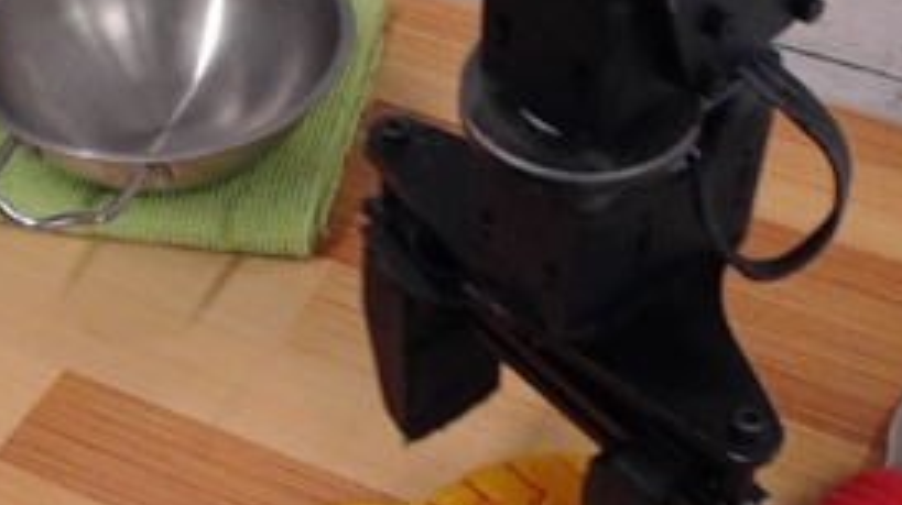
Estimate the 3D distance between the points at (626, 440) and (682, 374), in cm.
2.0
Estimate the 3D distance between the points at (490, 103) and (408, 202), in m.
0.065
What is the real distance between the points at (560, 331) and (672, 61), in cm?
6.4
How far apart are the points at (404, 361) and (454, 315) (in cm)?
1.4
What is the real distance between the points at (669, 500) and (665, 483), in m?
0.004
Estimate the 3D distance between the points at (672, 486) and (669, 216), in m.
0.047
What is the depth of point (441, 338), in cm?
40.2
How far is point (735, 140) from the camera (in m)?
0.342
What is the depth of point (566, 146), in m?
0.318
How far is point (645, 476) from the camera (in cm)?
34.9
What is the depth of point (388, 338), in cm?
39.8
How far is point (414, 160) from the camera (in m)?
0.380
